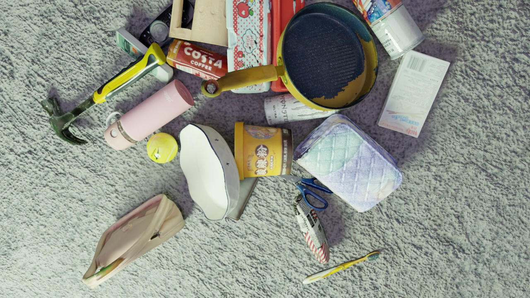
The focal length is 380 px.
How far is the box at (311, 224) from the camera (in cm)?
82.9
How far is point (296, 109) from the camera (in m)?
0.734
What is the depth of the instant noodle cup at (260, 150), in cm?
77.2
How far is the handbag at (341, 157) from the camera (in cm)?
76.4
